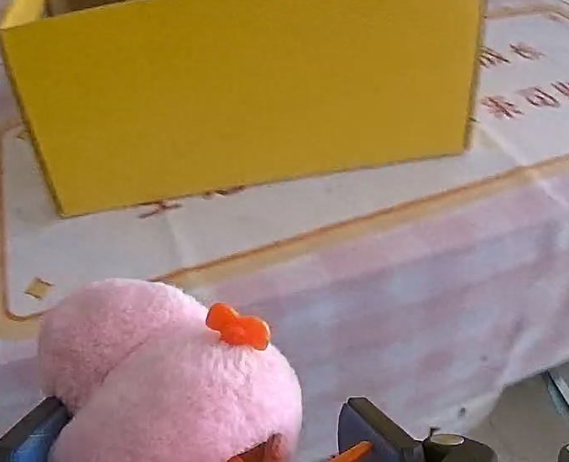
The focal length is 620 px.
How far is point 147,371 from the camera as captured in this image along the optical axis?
0.117 m

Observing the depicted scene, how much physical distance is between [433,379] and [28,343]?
0.241 m

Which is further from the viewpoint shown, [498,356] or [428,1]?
[498,356]

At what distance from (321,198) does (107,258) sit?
118 millimetres

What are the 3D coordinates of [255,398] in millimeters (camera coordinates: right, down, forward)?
(-5, 32, 116)

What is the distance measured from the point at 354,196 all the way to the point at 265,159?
0.052 m

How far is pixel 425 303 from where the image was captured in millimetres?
330

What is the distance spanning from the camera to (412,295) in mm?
322

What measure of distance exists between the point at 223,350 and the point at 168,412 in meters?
0.017

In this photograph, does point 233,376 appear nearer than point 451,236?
Yes

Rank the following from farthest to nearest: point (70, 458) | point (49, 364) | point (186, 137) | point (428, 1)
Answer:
point (186, 137) > point (428, 1) > point (49, 364) > point (70, 458)

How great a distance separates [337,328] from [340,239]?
4.5 cm

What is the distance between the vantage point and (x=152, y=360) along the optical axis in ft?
0.390

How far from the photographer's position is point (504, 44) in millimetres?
475

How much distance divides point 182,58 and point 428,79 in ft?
0.424

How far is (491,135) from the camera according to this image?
0.380 metres

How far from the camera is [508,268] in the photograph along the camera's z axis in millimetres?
339

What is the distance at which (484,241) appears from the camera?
0.318m

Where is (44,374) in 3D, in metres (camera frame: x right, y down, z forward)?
(-0.054, 0.033, 0.132)

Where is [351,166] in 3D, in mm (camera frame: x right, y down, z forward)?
(38, -37, 354)

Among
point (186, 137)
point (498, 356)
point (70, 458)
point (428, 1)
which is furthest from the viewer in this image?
point (498, 356)

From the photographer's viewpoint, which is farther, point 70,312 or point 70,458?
point 70,312

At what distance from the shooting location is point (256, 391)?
11.7 centimetres
